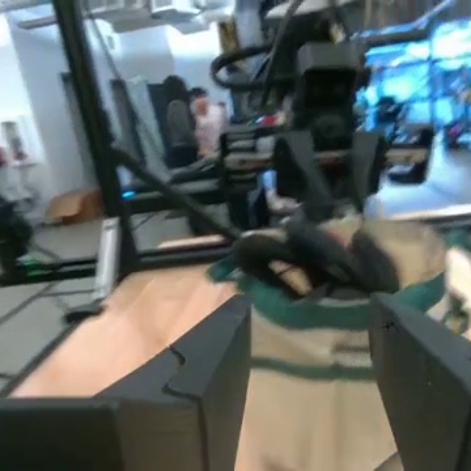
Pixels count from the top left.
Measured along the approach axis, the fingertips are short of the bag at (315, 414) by 11.2 cm.
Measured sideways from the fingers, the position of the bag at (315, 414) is 1.6 cm right.
